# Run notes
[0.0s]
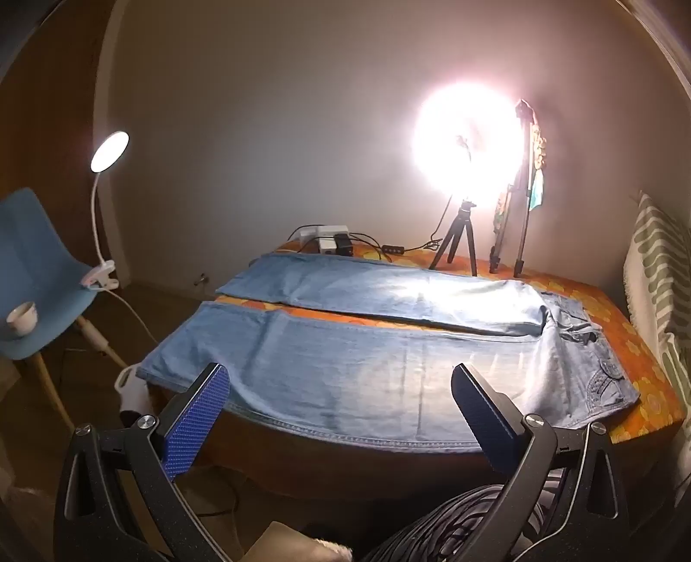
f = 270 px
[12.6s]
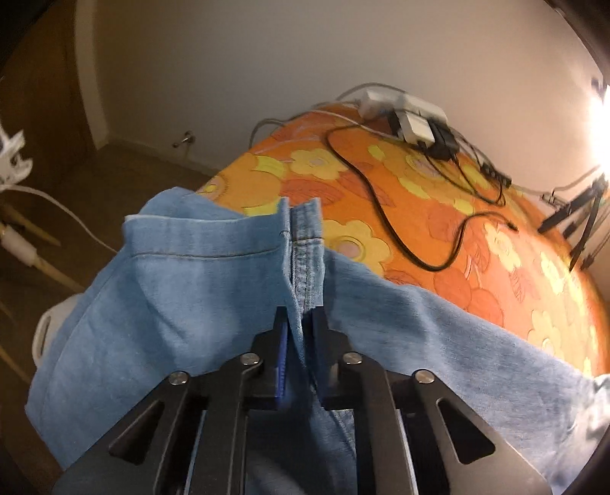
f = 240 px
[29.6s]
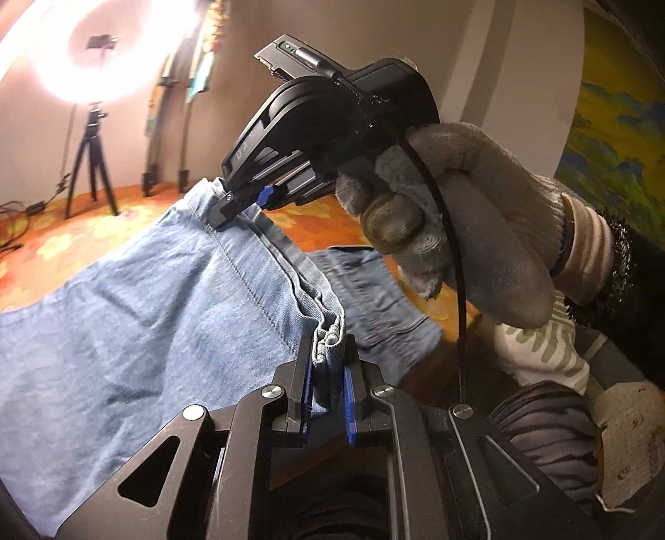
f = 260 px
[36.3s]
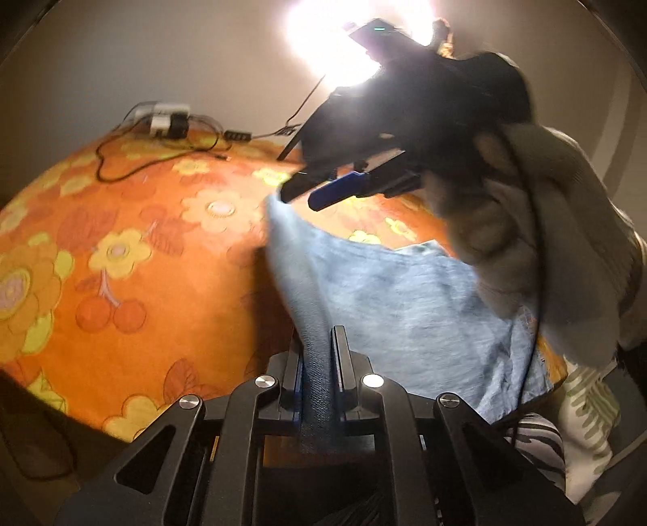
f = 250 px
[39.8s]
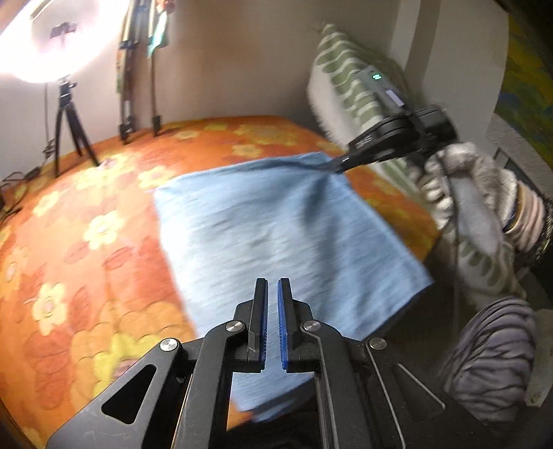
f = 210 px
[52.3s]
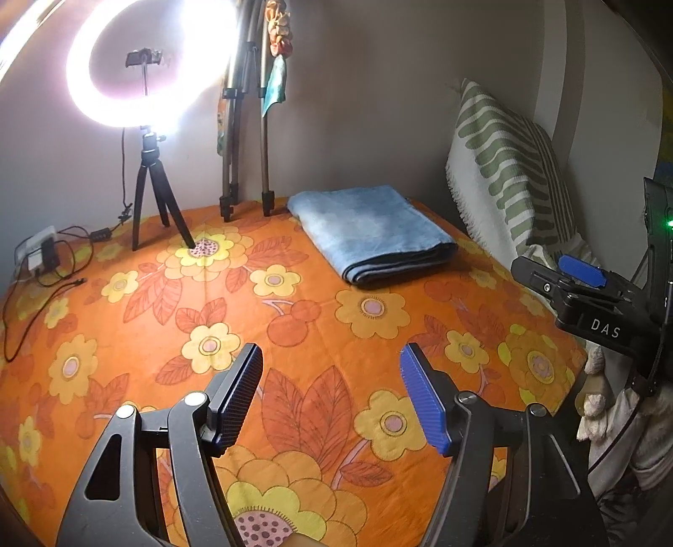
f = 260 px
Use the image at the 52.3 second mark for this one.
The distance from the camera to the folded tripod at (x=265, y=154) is 424 mm.
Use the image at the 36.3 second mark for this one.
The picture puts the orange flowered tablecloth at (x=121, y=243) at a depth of 175 mm.
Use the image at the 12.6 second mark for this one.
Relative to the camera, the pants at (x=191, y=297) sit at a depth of 117 mm.
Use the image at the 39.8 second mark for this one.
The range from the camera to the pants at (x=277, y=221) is 219 mm.
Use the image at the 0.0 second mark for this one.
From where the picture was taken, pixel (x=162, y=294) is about 1215 mm away.
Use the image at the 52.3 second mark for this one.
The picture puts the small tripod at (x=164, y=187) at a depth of 328 mm.
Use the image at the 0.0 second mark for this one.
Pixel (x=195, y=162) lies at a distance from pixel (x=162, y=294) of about 775 mm.
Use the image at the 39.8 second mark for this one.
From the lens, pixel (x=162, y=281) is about 188 mm away.
